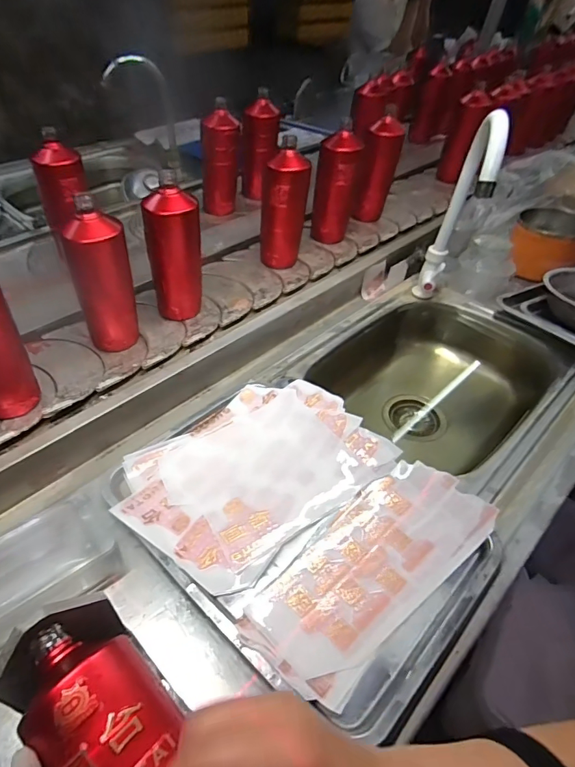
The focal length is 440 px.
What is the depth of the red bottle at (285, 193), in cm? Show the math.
Endpoints: (293, 135), (275, 270)
Actual size ≈ 25.0 cm
Apparent size = sqrt((293 - 275)^2 + (270 - 135)^2) = 136 px
Distance = focal length * actual size / apparent size = 440 * 25.0 / 136 = 80.9 cm
